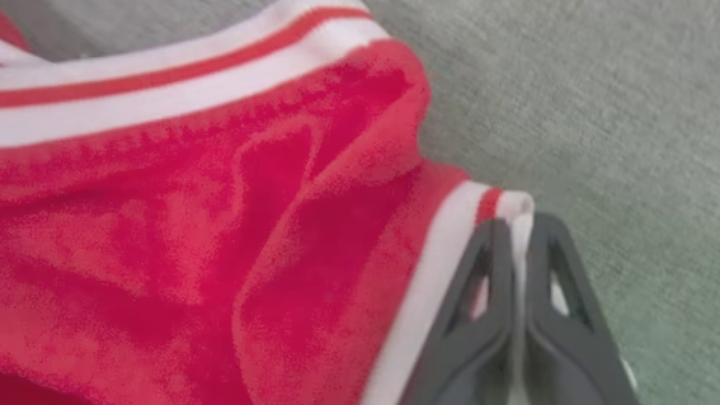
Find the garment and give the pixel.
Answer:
(75, 282)

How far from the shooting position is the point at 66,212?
0.445ft

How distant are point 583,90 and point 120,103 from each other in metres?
0.10

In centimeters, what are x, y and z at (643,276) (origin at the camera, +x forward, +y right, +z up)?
(13.7, 6.4, -1.8)

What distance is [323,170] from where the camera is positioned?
0.13 meters

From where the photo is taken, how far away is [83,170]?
13.3cm

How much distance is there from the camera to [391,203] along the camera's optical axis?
0.426 ft

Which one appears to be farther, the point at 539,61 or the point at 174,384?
the point at 539,61

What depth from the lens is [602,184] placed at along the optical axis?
0.14 m

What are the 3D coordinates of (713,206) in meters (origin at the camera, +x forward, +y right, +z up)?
(0.137, 0.083, -0.002)

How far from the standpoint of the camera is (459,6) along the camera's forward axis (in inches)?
6.11

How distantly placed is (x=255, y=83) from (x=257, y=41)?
0.036 feet

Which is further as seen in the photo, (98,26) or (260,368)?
(98,26)

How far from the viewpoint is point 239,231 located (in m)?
0.13

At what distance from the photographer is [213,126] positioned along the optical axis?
0.438ft

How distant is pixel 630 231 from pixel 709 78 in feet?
0.15

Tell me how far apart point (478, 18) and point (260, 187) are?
0.07m

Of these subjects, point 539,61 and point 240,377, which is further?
point 539,61
